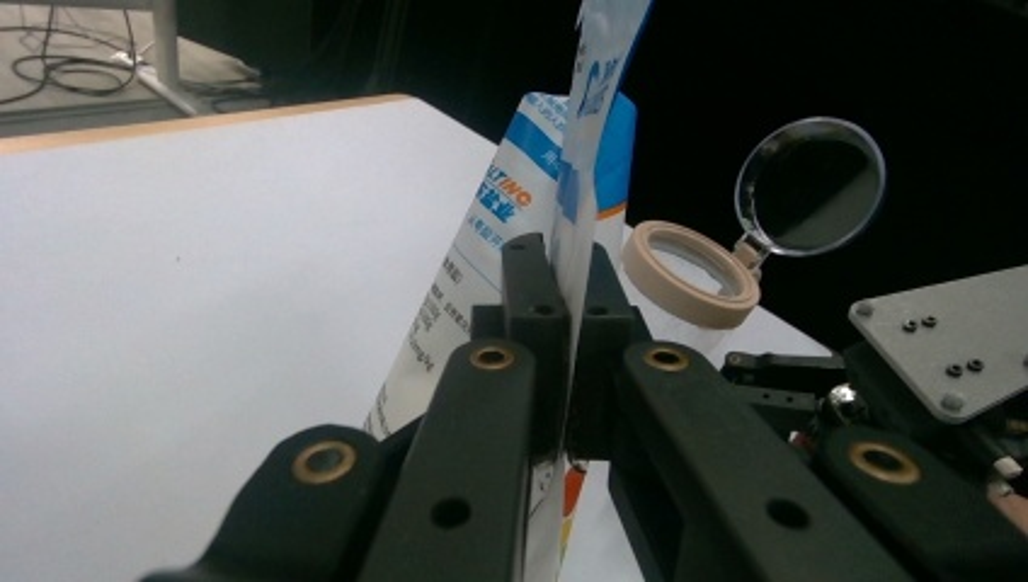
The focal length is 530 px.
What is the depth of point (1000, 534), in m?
0.05
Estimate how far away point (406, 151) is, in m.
0.49
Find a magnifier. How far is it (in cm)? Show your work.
Position in the image: (811, 175)
Endpoints: (652, 299), (876, 145)
Apparent size = √((876 - 652)² + (299 - 145)²) = 272 px
Real size ≈ 14.7 cm
Depth = focal length · real size / apparent size = 530 · 14.7 / 272 = 28.6 cm
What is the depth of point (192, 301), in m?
0.27
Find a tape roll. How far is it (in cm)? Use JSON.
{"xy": [711, 309], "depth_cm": 27.1}
